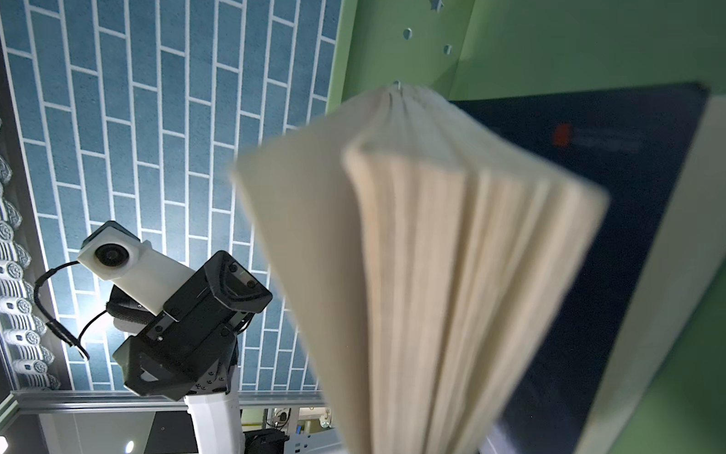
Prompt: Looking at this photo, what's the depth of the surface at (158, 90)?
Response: about 595 mm

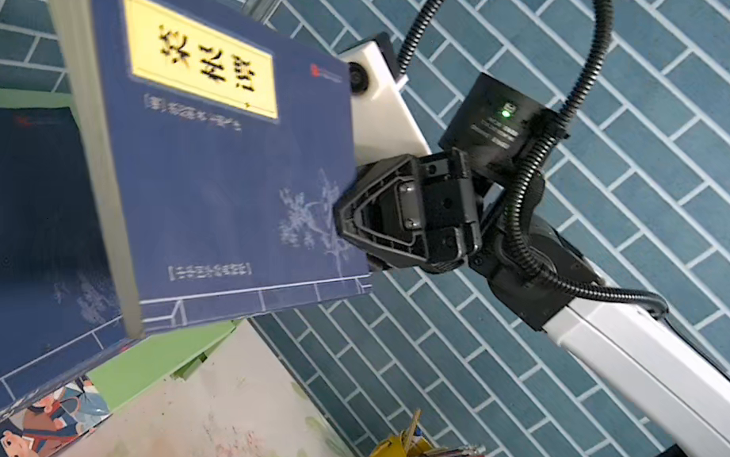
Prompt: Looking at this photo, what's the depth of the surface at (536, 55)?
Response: about 779 mm

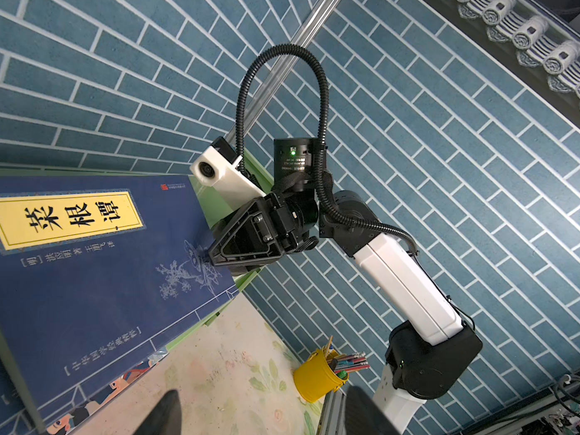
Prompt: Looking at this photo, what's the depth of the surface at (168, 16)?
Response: about 460 mm

